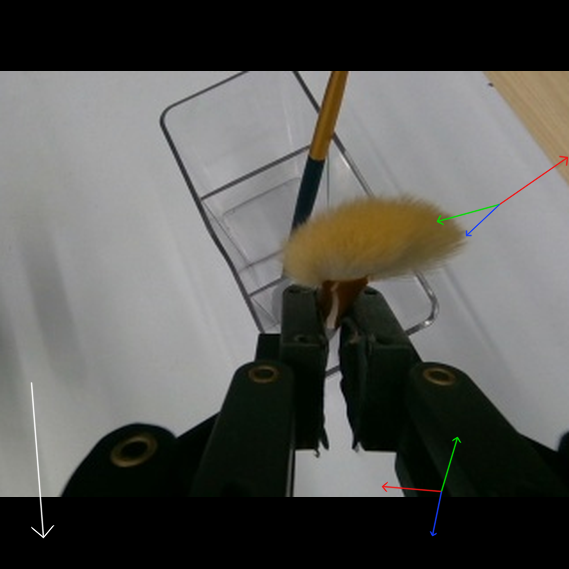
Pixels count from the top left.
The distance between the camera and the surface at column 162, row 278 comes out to 252 mm.
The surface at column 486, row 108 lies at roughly 260 mm from the camera.
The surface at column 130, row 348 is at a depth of 243 mm.
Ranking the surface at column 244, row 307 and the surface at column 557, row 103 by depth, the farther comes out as the surface at column 557, row 103.
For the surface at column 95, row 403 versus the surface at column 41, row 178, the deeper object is the surface at column 41, row 178.
